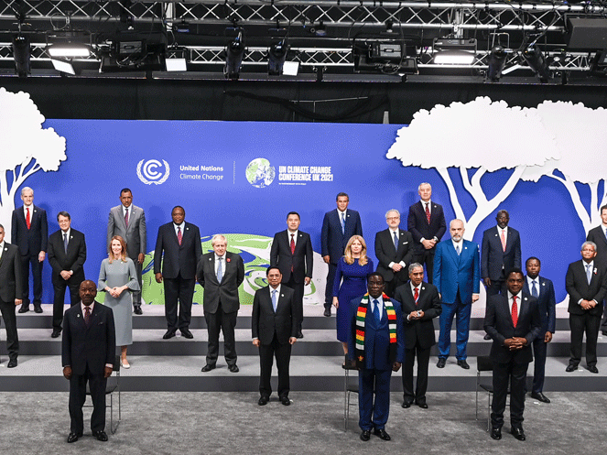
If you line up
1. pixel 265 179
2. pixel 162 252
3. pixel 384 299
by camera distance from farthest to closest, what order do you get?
1. pixel 265 179
2. pixel 162 252
3. pixel 384 299

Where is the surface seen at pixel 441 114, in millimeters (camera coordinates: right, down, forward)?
(1888, -1544, 10589)

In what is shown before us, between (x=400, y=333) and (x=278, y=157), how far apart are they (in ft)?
13.2

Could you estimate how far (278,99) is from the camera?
11092 mm

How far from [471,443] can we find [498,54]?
502 cm

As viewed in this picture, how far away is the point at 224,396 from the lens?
7.60 metres

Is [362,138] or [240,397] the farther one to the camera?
[362,138]

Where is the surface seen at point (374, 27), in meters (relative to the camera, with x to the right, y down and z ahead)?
(0.86, -2.43, 9.36)

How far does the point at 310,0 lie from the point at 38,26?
12.7 ft

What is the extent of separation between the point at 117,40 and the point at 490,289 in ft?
16.4

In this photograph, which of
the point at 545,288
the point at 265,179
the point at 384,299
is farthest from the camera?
the point at 265,179

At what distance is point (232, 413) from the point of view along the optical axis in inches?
279

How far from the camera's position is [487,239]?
872 centimetres

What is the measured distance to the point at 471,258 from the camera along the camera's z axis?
8191 mm

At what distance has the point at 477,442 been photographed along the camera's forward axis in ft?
20.9

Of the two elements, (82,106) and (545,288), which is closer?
(545,288)

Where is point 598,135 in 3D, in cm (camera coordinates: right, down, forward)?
(409, -129, 1080)

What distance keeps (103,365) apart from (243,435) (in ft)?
4.32

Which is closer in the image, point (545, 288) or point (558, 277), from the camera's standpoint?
point (545, 288)

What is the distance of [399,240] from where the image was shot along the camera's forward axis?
28.0 ft

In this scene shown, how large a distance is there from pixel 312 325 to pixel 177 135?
10.3 feet

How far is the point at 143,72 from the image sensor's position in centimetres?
1080

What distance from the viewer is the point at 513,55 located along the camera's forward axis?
9.91m
